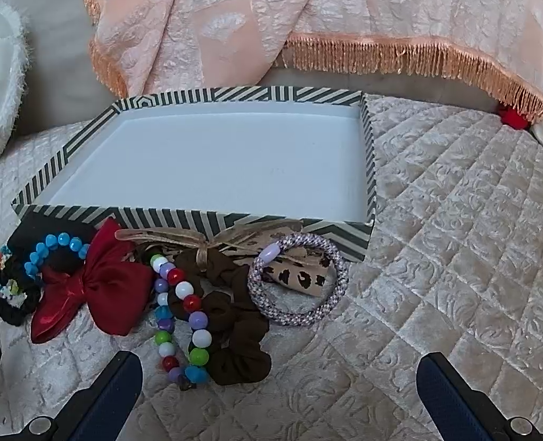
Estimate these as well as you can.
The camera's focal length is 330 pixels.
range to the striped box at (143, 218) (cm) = 22.0
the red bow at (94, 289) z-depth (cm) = 18.4
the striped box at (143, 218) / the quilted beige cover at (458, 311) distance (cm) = 22.0
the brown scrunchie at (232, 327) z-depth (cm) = 16.0
